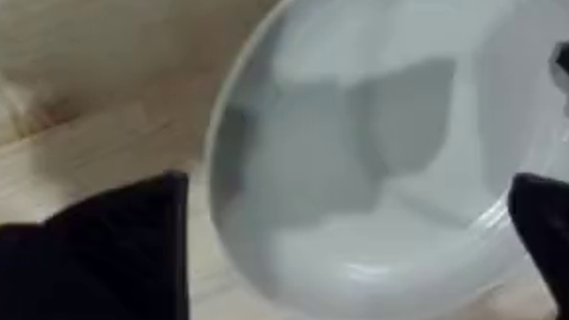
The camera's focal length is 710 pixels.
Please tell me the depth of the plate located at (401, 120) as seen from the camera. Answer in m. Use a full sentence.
Measured from the camera, the plate located at (401, 120) is 0.302 m away.
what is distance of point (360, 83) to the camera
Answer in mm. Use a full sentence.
Looking through the camera, point (360, 83) is about 285 mm away.
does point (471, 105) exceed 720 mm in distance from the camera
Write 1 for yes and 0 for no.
0
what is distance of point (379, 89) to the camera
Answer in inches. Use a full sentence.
The z-distance from the camera to point (379, 89) is 11.5 in.
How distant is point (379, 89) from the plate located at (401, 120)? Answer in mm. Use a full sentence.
The actual distance between the plate located at (401, 120) and point (379, 89) is close to 19 mm.
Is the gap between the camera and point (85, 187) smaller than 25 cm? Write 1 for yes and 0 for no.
0
